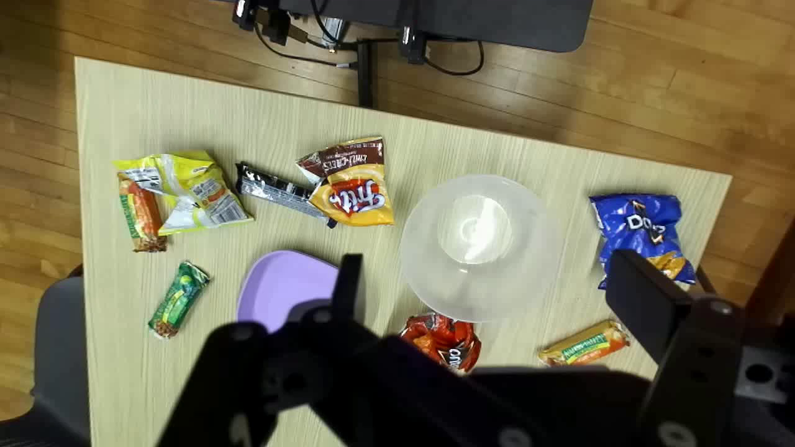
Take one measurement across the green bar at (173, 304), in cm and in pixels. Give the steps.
Physical size ≈ 12.7 cm
Edge pixels: (155, 333), (198, 267)
Size in pixels = sqrt((198 - 155)^2 + (333 - 267)^2) = 79 px
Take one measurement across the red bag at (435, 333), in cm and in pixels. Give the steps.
Physical size ≈ 12.0 cm
Edge pixels: (407, 320), (479, 354)
Size in pixels = sqrt((479 - 407)^2 + (354 - 320)^2) = 80 px
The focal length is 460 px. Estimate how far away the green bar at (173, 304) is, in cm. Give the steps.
Depth = focal length * physical size / size in pixels = 460 * 12.7 / 79 = 73.9 cm
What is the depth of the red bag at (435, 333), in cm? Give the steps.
Depth = focal length * physical size / size in pixels = 460 * 12.0 / 80 = 69.0 cm
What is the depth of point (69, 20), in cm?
139.8
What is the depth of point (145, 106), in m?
0.635
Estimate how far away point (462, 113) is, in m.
1.376
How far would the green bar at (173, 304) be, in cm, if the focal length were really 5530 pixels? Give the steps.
Depth = focal length * physical size / size in pixels = 5530 * 12.7 / 79 = 889.0 cm
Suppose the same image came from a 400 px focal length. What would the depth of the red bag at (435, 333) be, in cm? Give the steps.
Depth = focal length * physical size / size in pixels = 400 * 12.0 / 80 = 60.0 cm
